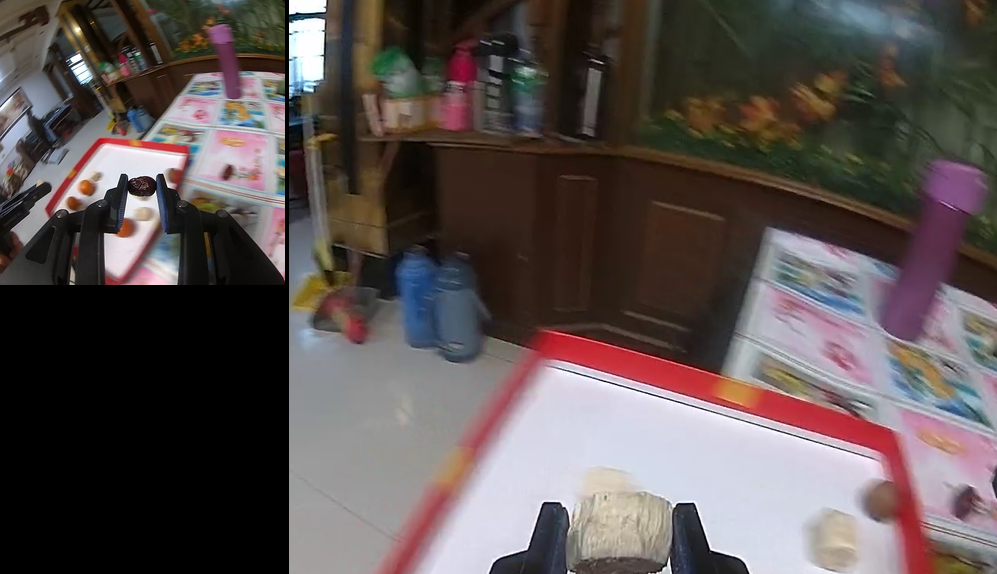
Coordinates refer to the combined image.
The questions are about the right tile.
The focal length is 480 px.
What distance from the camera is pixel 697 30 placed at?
135.6 centimetres

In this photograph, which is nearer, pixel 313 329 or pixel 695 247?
pixel 695 247

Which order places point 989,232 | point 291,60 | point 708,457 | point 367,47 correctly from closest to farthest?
point 708,457 < point 989,232 < point 367,47 < point 291,60

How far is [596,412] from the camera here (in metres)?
0.30

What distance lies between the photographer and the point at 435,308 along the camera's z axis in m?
1.54

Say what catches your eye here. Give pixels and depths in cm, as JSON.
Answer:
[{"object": "pale corn chunk", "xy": [619, 532], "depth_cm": 10.0}]

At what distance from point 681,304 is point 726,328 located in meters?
1.17

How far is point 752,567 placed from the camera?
0.21m

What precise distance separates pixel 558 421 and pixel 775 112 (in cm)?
130.5

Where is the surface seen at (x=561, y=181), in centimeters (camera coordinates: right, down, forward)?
(-24.9, -34.1, 147.7)

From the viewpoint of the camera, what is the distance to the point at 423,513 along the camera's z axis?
7.07 inches

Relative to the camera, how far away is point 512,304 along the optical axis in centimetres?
165.5

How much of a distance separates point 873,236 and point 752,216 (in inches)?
14.63

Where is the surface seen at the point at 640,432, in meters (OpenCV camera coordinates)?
(-0.001, 0.090, 0.287)

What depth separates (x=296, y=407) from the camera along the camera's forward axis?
4.140 ft

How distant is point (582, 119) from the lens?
1595 mm

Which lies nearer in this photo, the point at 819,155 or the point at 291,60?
the point at 819,155

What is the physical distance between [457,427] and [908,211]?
152.9 cm
